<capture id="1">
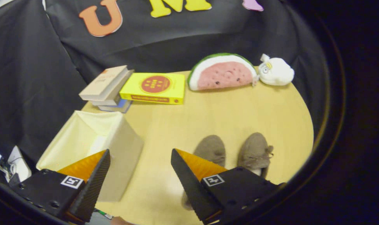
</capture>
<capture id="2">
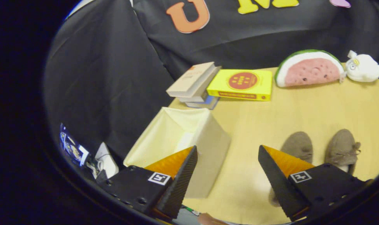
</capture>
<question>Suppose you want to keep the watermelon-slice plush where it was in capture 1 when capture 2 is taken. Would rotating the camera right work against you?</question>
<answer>no</answer>
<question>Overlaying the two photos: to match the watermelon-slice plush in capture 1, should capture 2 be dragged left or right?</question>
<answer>left</answer>
